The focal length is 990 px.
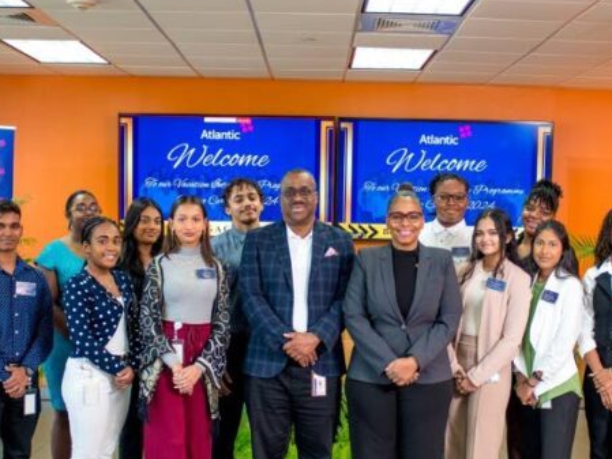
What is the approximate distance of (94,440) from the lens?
4.45m

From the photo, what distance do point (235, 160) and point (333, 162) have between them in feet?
3.26

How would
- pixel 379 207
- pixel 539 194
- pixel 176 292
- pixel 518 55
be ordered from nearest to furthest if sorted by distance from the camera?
1. pixel 176 292
2. pixel 539 194
3. pixel 518 55
4. pixel 379 207

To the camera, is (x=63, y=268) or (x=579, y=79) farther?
(x=579, y=79)

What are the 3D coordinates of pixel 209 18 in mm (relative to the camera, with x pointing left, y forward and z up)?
(676, 7033, 1483)

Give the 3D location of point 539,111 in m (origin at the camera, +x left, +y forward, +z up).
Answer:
(-2.43, 10.24, 1.23)

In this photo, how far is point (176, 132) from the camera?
10.1 meters

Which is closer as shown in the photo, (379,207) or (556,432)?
(556,432)

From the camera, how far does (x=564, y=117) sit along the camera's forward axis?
404 inches

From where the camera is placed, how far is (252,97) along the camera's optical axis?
10.2 meters

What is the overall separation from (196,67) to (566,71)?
3440mm

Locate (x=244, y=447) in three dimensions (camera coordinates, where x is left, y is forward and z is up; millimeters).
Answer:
(354, 5729, -1266)

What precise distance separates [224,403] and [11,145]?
15.6 feet

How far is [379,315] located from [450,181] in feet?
3.49

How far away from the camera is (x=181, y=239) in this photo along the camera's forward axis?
4.40 meters

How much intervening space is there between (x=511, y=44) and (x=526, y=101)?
2652 mm

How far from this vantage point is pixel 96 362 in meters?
4.43

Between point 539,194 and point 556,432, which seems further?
point 539,194

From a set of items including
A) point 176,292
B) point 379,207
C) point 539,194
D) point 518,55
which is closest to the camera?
point 176,292

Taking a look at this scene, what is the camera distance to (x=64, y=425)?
5.01 m

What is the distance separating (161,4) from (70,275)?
248 centimetres

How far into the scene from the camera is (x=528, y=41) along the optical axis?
7.56 m

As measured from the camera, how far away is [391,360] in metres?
4.25
